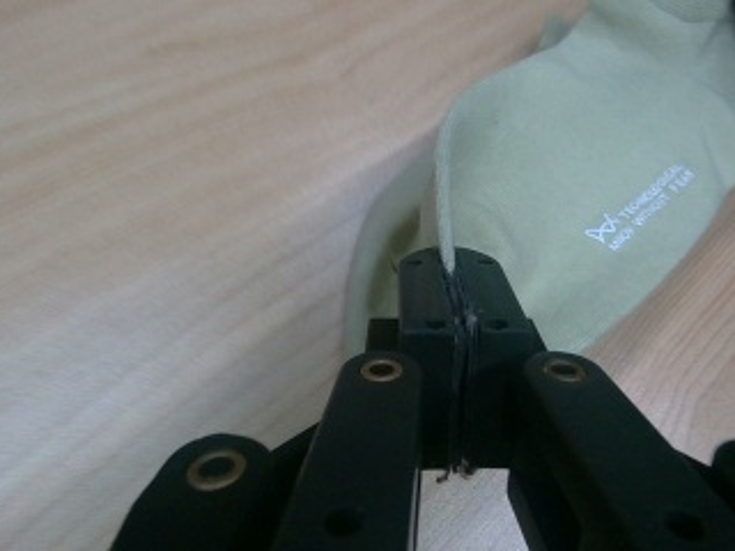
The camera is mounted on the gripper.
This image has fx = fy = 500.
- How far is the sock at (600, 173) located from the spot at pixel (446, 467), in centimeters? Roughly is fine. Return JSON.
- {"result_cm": 10}
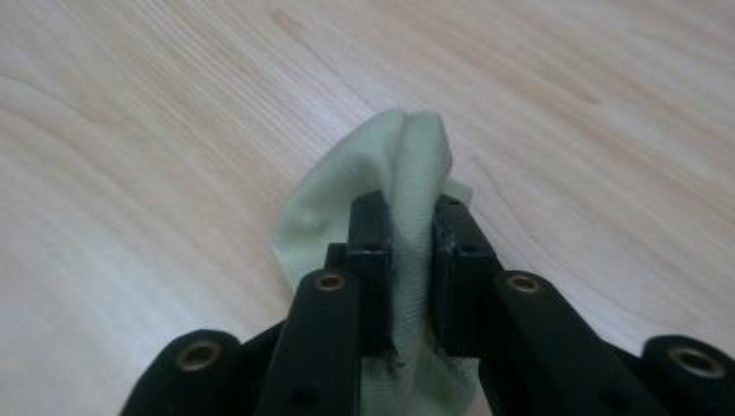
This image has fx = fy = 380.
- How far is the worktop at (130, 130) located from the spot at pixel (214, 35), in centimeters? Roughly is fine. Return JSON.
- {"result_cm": 6}
